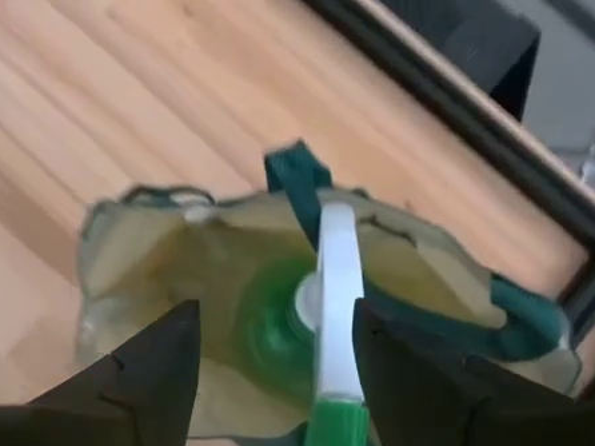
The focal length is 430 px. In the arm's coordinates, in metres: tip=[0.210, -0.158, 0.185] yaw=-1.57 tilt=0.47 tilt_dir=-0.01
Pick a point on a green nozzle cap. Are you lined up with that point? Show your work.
Green nozzle cap: pixel (339, 413)
Going straight down, the gripper lands at: (253, 300)
Offset right in the image ~ 0.019 m
Offset up in the image ~ -0.028 m
Image right, in the arm's axes = (cos(yaw), sin(yaw)) = (cos(-1.57), sin(-1.57)) = (0.001, -1.000)
Image up, in the arm's axes = (-sin(yaw), cos(yaw)) = (1.000, 0.001)
Move = offset right * image right + offset up * image up = 0.019 * (0.001, -1.000) + (-0.028) * (1.000, 0.001) = (-0.028, -0.019) m
Goal = tip + move = (0.210, -0.158) + (-0.028, -0.019) = (0.182, -0.177) m
Distance to move = sqrt((-0.028)**2 + (-0.019)**2) = 0.034 m
Lined up (within 0.02 m)? 0.034 >= 0.02, so no
